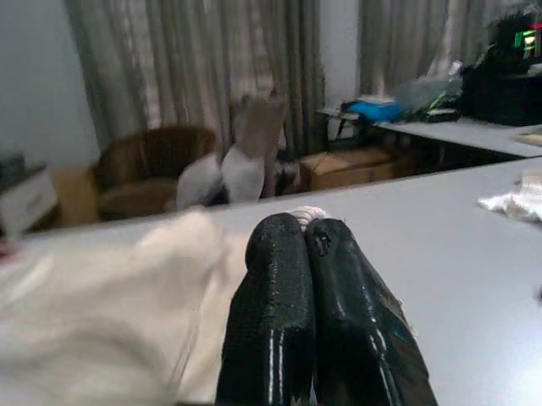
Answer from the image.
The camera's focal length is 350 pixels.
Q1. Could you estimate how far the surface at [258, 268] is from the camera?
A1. roughly 0.071 m

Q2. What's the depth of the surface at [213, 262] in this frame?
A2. roughly 0.410 m

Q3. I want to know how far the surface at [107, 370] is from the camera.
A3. roughly 0.275 m

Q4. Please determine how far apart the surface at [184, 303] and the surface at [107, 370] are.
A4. roughly 0.092 m

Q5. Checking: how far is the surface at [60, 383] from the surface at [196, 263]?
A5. roughly 0.170 m

